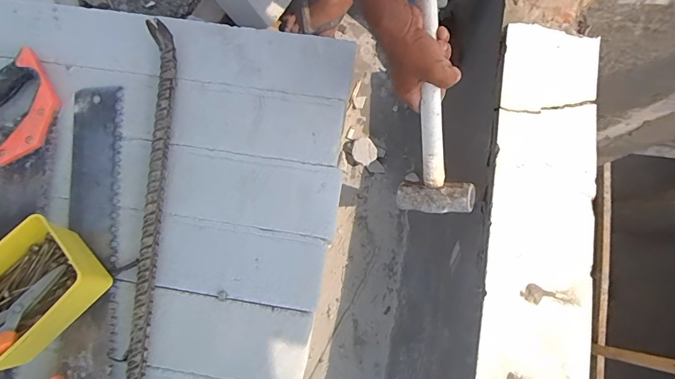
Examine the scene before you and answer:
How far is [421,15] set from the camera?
19.00 inches

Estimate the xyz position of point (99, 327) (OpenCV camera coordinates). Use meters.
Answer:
(-0.309, 0.179, 0.479)

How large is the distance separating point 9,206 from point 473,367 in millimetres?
643

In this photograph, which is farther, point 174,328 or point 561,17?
point 561,17

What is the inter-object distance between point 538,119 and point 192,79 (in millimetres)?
491

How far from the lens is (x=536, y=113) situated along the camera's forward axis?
558 mm

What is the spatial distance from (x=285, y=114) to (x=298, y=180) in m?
0.100

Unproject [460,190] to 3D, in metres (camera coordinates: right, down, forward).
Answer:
(0.163, 0.002, 0.530)

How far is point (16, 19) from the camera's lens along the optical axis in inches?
22.21

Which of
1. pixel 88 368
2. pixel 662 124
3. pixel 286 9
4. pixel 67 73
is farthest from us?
pixel 662 124

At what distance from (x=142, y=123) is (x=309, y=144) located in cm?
24.4

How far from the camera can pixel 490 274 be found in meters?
0.506

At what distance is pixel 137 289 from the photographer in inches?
18.73

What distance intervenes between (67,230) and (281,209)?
290 mm

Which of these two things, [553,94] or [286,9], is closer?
[553,94]

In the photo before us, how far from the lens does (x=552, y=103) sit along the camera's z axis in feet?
1.843

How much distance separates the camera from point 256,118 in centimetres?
55.7

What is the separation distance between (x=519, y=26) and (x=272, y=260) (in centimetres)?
47.5

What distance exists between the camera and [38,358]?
1.515 ft

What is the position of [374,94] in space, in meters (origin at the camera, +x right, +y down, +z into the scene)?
(0.071, -0.189, 0.783)

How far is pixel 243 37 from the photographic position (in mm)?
579

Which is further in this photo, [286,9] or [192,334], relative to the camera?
[286,9]

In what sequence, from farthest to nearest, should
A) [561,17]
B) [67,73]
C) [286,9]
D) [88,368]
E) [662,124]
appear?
[662,124], [286,9], [561,17], [67,73], [88,368]
